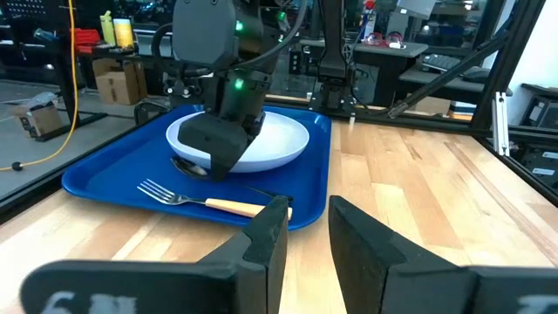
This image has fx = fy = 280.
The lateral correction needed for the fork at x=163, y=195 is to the left.
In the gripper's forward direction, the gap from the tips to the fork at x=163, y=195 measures 24 centimeters.
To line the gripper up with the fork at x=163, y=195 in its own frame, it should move 17 centimeters left and 12 centimeters down.
